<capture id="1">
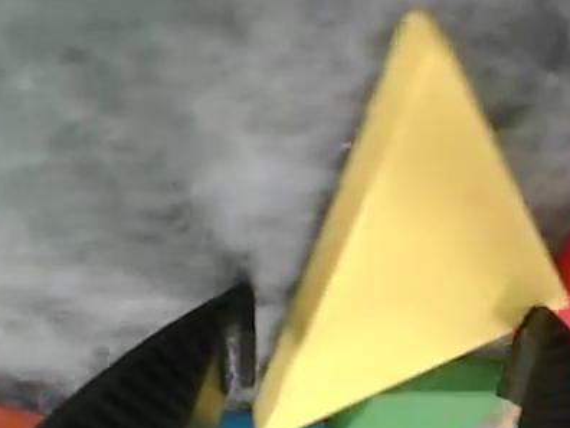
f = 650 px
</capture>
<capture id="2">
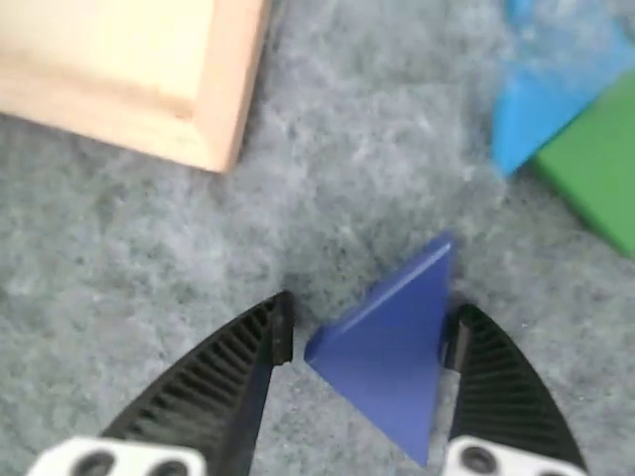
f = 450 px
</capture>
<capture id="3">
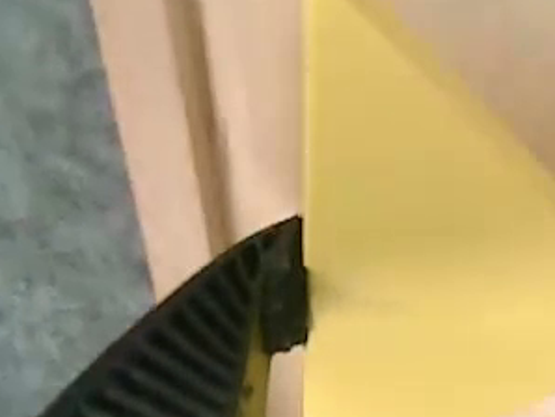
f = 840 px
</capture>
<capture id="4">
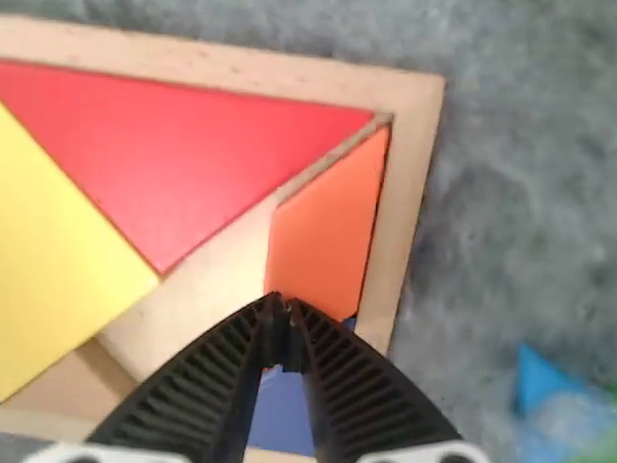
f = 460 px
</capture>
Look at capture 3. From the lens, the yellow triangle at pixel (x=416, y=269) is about 11.0 cm away.
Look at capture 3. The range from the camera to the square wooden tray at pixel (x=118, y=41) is 11.4 cm.
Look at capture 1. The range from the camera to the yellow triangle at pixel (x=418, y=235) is 10.1 cm.
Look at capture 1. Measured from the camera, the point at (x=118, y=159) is 8.9 cm away.
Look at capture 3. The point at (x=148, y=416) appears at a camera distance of 9.2 cm.
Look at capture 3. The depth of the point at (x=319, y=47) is 9.7 cm.
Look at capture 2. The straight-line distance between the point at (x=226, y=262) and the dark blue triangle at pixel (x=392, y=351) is 4.7 cm.
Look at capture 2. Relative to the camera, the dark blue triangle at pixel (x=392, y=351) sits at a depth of 11.1 cm.
